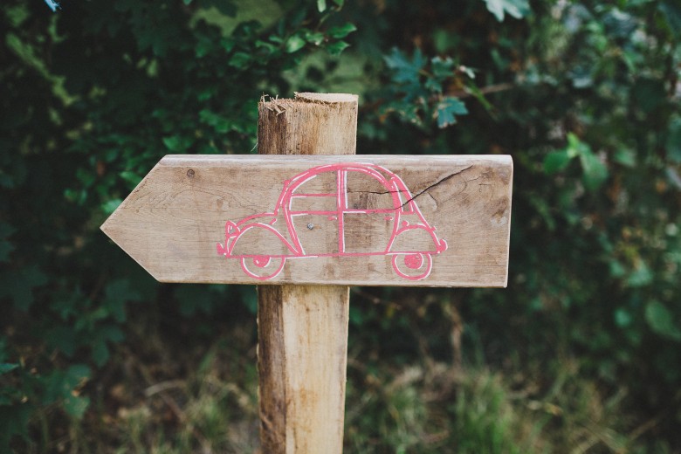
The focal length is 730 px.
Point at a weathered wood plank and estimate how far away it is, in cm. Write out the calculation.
Pixel: (322, 218)
Edge pixels: (102, 225), (507, 218)
Span in pixels = √((507 - 102)² + (225 - 218)²) = 405 px
Physical span ≈ 44.7 cm
Depth = focal length · physical span / span in pixels = 730 · 44.7 / 405 = 80.6 cm
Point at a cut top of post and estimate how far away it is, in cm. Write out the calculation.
Pixel: (308, 125)
Edge pixels: (257, 129), (356, 120)
Span in pixels = √((356 - 257)² + (129 - 120)²) = 99 px
Physical span ≈ 11.2 cm
Depth = focal length · physical span / span in pixels = 730 · 11.2 / 99 = 82.6 cm
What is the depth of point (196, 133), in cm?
106.8
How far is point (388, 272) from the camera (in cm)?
82.0
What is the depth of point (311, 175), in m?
0.795
